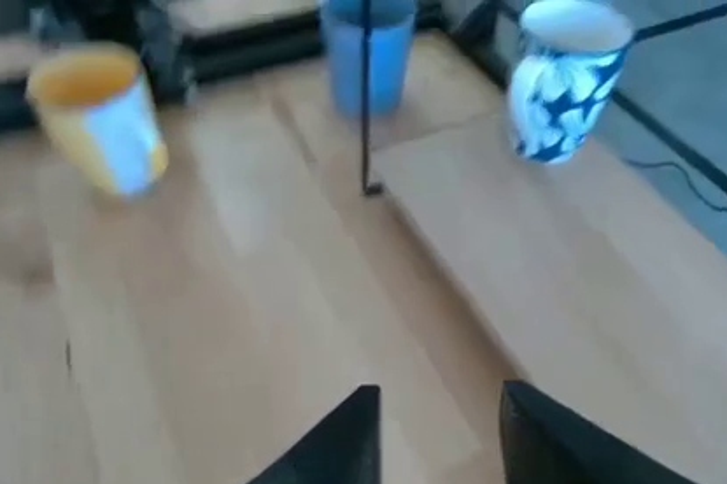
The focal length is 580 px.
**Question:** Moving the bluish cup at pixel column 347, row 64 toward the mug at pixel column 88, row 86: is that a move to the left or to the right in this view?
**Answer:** Left.

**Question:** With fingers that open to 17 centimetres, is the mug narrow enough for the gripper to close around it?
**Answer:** Yep.

